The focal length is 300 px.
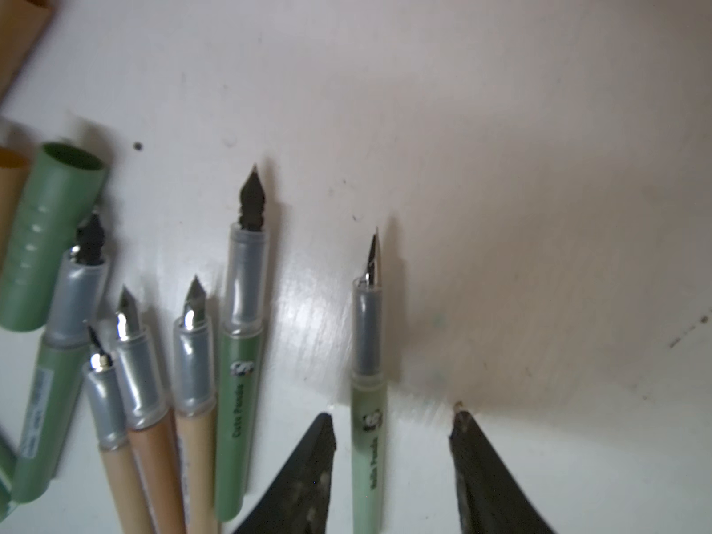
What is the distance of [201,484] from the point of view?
12.1cm

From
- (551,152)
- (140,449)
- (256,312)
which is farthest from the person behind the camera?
(140,449)

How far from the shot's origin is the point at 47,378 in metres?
0.112

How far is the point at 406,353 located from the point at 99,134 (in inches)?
4.21

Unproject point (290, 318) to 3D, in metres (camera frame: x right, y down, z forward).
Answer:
(-0.020, 0.016, 0.102)

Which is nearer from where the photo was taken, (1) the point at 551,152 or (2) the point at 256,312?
(1) the point at 551,152

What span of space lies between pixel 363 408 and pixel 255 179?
0.073 m

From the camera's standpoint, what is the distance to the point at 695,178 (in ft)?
0.224

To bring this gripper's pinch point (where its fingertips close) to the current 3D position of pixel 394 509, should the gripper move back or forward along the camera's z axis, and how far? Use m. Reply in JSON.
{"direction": "forward", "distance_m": 0.027}

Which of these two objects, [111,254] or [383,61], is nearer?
[383,61]

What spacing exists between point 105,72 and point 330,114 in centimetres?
5.9

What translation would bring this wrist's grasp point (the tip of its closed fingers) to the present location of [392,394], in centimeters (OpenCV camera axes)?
(0.2, -0.6, 1.0)

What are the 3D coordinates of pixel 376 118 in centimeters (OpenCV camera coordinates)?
(0.6, -3.7, 7.8)

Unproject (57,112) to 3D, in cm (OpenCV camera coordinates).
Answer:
(-8.0, -4.0, 9.2)

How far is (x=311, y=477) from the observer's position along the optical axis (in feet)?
0.236

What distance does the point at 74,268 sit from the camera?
97 mm

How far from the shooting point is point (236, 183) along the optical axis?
3.52 inches

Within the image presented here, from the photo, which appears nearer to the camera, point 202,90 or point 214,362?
point 202,90

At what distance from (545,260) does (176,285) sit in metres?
0.115

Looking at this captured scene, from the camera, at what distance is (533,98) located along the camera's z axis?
70 millimetres

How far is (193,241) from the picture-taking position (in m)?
0.098

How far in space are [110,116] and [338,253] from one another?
7.0cm

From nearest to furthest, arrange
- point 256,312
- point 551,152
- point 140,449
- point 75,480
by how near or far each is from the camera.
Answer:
point 551,152 < point 256,312 < point 140,449 < point 75,480

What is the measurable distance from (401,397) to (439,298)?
0.124ft

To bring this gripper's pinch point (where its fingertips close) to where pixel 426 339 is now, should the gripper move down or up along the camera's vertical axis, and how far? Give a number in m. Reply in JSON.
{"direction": "up", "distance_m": 0.026}

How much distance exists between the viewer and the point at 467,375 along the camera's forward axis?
98 mm

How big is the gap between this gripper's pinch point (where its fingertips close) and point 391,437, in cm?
2.0
